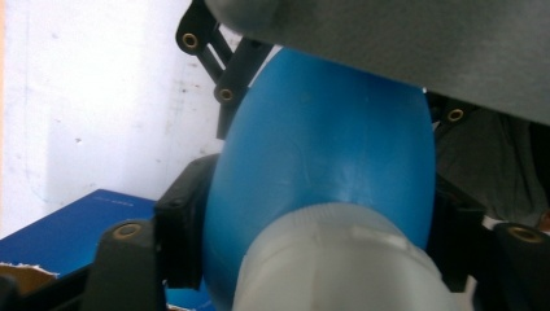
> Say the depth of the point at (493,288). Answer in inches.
~2.5 inches
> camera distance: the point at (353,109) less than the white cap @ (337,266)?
Nope
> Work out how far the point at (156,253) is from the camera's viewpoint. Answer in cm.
~6.2 centimeters
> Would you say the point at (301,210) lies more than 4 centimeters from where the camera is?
Yep
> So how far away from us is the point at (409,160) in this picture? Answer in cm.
~7.2 centimeters
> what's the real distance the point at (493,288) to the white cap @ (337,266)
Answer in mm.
~42 millimeters
